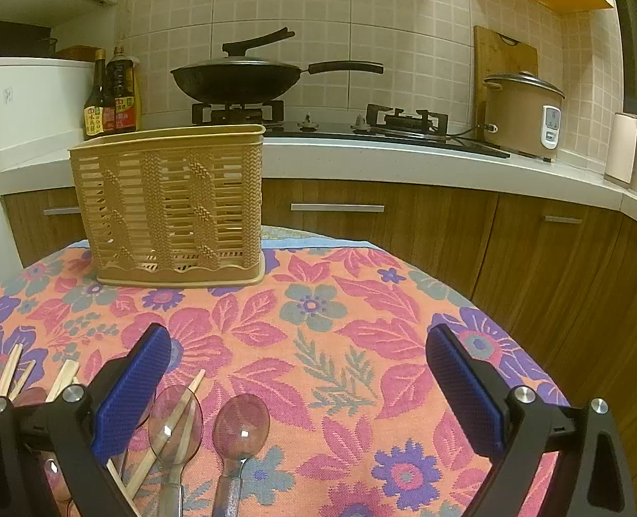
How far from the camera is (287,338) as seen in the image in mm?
242

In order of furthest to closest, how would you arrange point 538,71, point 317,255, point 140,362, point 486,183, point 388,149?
point 538,71 → point 486,183 → point 388,149 → point 317,255 → point 140,362

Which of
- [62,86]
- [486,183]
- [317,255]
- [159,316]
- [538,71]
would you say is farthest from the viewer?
[538,71]

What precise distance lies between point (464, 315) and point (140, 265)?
1.047 feet

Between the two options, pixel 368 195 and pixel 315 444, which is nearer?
pixel 315 444

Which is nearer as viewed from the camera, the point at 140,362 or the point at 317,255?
the point at 140,362

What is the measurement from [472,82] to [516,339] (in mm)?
882

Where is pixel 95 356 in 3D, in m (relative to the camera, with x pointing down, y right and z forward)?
(0.081, -0.175, 0.193)

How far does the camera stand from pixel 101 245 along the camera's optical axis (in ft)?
0.85

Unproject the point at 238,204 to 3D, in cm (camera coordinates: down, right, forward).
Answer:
(-4.7, -7.0, 26.4)

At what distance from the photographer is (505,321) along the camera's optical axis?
653 mm

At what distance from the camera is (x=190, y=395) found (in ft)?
0.60

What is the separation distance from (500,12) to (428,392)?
1.35 metres

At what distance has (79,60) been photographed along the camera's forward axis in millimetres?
599

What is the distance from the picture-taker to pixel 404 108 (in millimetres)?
955

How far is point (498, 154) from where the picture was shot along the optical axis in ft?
1.71

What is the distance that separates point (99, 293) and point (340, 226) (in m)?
0.36

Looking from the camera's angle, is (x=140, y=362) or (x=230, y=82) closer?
(x=140, y=362)

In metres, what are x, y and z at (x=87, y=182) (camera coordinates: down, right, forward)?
(-0.069, -0.212, 0.224)

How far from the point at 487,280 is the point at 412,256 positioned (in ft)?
0.65

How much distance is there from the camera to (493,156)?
1.664 ft

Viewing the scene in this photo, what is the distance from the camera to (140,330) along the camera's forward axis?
227mm

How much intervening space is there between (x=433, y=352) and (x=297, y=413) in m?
0.12
